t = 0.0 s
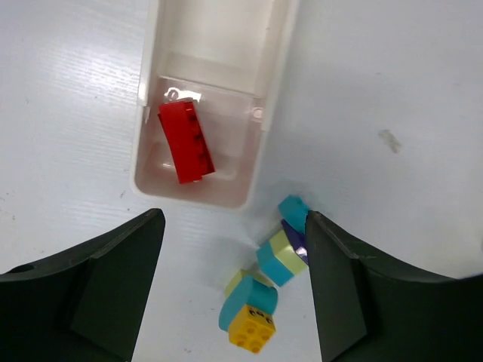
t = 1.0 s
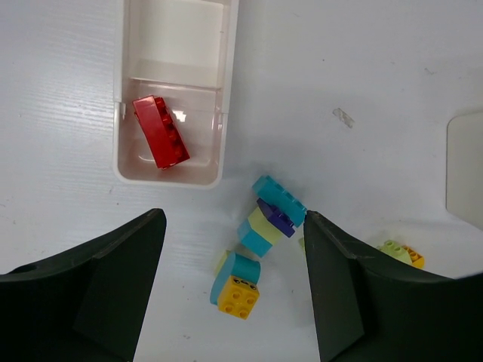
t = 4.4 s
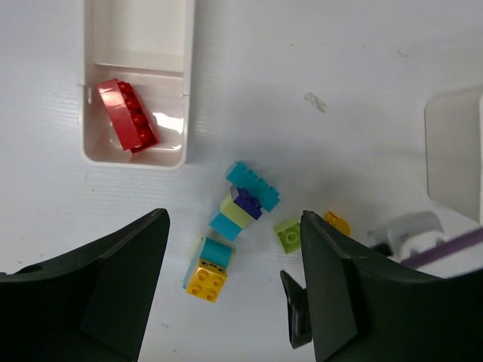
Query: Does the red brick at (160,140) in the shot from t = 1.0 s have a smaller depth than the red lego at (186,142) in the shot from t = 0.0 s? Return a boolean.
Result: False
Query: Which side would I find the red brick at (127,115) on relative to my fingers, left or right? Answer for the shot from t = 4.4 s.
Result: Left
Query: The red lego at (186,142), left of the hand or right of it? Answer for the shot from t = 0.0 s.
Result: Left
